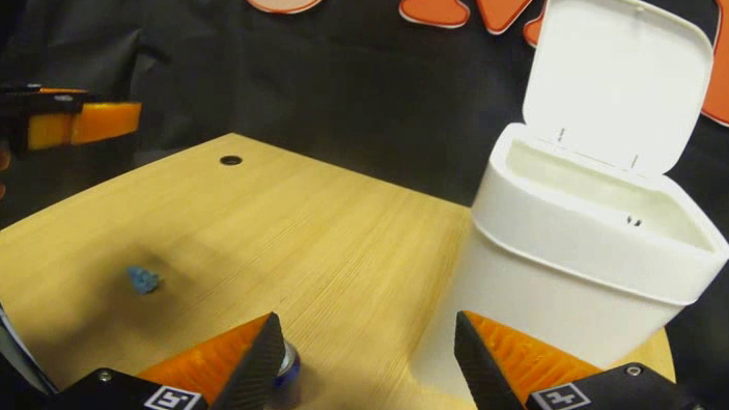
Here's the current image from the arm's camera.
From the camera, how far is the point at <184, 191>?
54.9cm
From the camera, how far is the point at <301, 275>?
42.1cm
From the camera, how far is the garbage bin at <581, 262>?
15.8cm
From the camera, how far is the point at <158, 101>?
69.7cm
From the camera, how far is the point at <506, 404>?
8.1cm
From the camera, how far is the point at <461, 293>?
22.3cm
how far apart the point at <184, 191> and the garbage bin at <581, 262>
60.2cm
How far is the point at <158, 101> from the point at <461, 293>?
84.6cm
